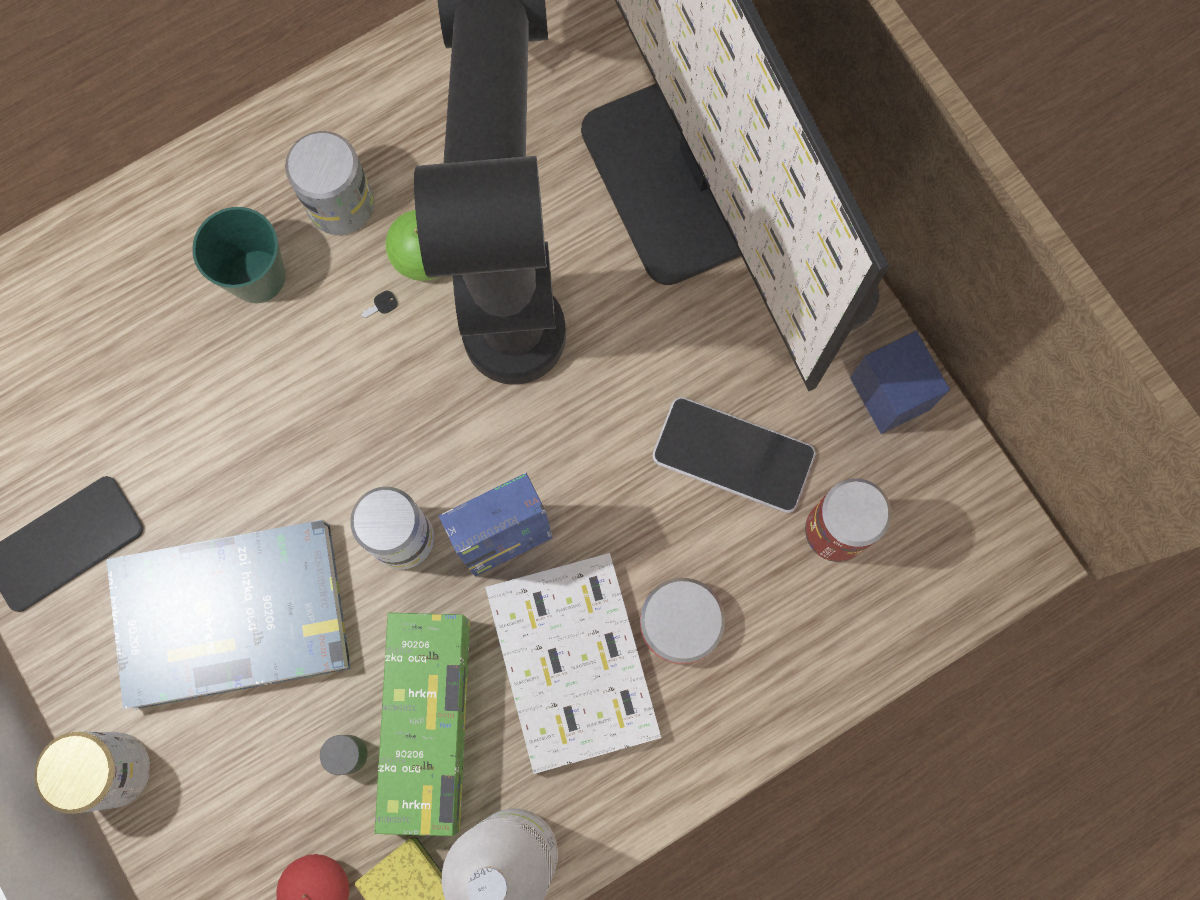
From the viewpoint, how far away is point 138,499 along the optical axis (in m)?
1.415

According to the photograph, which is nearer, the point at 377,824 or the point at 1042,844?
the point at 377,824

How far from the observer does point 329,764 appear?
4.298 feet

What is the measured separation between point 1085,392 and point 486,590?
60.5 centimetres

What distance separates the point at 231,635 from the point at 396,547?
21.0 cm

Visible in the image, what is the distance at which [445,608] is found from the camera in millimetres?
1390

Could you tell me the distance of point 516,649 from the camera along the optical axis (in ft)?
4.461

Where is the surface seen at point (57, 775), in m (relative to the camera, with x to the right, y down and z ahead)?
(-0.501, 0.301, 1.249)

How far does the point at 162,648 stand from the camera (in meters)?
1.348

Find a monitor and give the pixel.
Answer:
(742, 170)

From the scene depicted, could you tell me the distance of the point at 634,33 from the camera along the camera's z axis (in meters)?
1.415

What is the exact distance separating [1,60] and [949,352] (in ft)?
5.887

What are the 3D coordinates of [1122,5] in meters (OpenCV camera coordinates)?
(0.921, -0.783, 2.383)

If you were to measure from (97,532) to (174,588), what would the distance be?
4.46 inches

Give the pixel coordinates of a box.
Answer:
(497, 525)

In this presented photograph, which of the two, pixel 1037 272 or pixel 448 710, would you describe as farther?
pixel 448 710

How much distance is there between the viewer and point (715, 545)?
4.601 feet

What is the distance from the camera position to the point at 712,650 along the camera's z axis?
53.10 inches

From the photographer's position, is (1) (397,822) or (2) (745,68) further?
(1) (397,822)
